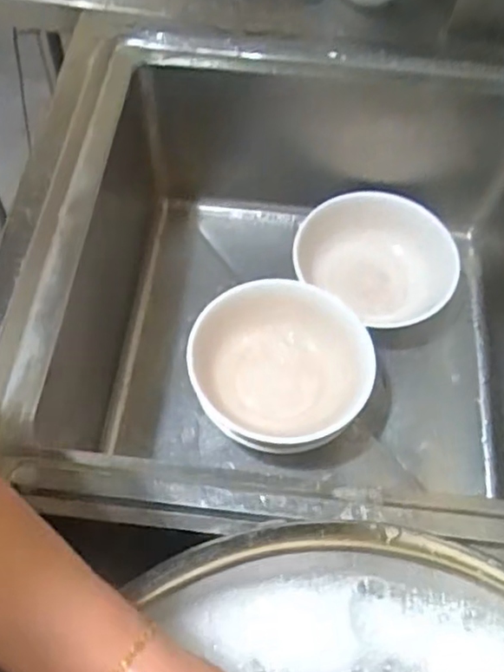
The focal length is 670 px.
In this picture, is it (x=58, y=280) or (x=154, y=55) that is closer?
(x=58, y=280)

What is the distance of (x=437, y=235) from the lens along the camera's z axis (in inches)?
31.61

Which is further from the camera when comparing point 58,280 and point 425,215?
point 425,215

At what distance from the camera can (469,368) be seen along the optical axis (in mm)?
783

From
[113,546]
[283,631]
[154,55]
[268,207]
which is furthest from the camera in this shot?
[268,207]

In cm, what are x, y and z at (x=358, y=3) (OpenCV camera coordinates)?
(12.5, -39.0, 79.4)

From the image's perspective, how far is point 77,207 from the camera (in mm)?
627

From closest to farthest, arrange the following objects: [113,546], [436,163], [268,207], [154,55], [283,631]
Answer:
[283,631]
[113,546]
[154,55]
[436,163]
[268,207]

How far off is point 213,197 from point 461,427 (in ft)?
1.392

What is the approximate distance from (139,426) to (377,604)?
36.9 centimetres

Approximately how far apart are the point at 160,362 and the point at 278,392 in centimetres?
14.6

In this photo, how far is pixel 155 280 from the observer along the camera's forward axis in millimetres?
837

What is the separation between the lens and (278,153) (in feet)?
2.742

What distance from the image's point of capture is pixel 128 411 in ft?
2.443

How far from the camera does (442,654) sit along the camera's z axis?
1.395 feet

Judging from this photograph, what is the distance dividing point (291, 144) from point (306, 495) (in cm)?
48.4

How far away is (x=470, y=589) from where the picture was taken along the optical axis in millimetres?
436

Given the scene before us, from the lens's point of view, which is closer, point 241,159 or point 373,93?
point 373,93

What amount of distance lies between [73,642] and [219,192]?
0.659m

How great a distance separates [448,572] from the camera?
427 mm

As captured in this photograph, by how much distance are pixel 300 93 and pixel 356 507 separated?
1.586 ft

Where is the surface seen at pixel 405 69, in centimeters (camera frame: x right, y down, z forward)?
(16.6, -28.8, 73.1)

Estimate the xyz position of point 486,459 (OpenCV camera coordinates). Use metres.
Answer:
(0.255, 0.134, 0.732)
